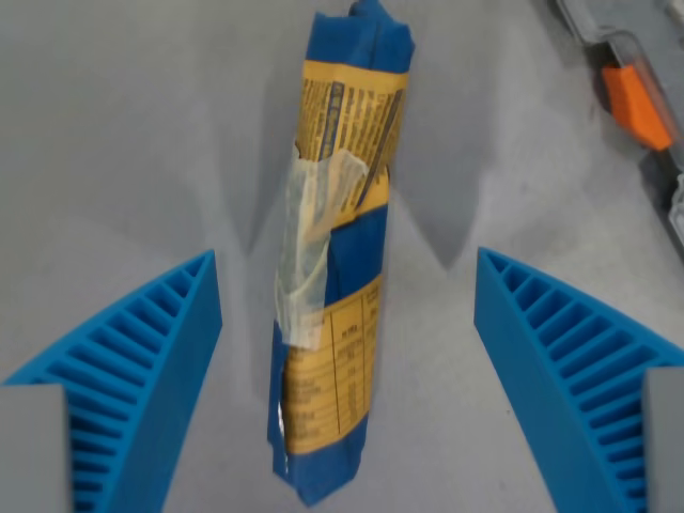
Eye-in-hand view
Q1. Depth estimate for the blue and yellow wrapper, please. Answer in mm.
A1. 154 millimetres

